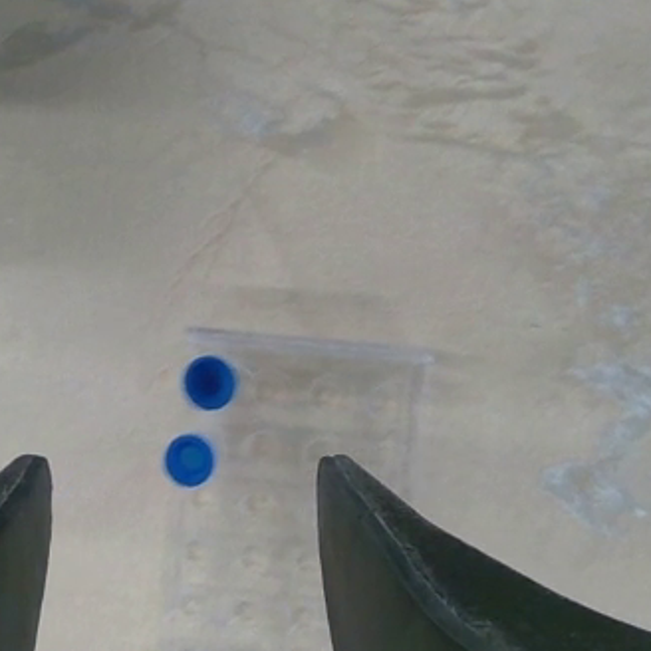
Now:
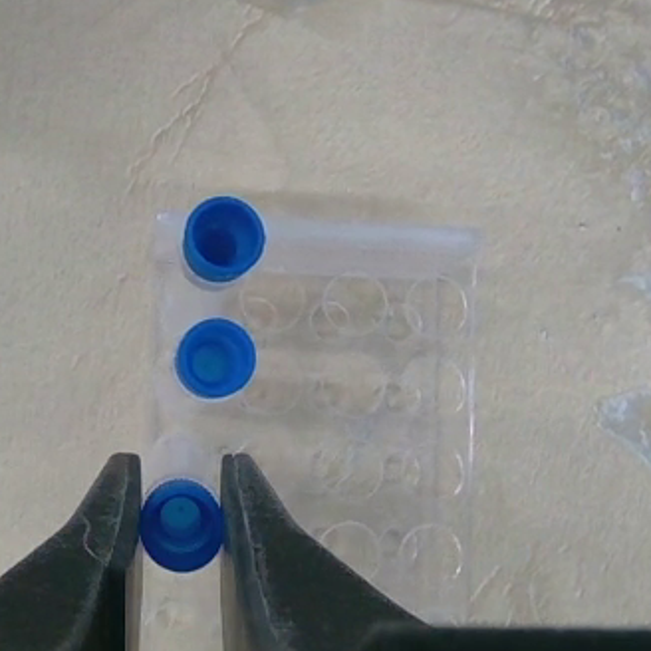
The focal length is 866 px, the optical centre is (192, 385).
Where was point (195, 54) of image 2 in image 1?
[222, 190]
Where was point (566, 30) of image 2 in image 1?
[530, 161]
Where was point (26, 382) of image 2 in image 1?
[92, 448]
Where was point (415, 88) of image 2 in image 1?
[399, 214]
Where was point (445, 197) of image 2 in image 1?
[420, 304]
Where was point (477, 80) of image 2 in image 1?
[451, 206]
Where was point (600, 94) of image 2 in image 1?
[556, 215]
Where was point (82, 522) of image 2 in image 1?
on the gripper
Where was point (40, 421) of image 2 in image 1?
[102, 478]
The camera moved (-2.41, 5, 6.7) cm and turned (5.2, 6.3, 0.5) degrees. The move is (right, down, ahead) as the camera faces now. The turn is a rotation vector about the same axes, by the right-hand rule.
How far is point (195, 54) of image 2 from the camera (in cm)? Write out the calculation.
In image 1: (222, 190)
Lens distortion: small
Without the rotation = (222, 190) rotated by (-5.2, -6.3, -0.5) degrees = (126, 271)
Parallax in y = 271 − 54 = 217 px
Pixels from centre = 271 − 385 = -114 px
Depth = (focal length × move down − pixels from centre × move ahead) / parallax = (866 × 5 − (-114) × 6.7) / 217 = (4330 − (-763.8)) / 217 = 5093.8 / 217 = 23.5 cm
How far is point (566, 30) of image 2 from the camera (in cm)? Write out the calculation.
In image 1: (530, 161)
Lens distortion: small
Without the rotation = (530, 161) rotated by (-5.2, -6.3, -0.5) degrees = (418, 247)
Parallax in y = 247 − 30 = 217 px
Pixels from centre = 247 − 385 = -138 px
Depth = (focal length × move down − pixels from centre × move ahead) / parallax = (866 × 5 − (-138) × 6.7) / 217 = (4330 − (-924.6)) / 217 = 5254.6 / 217 = 24.2 cm
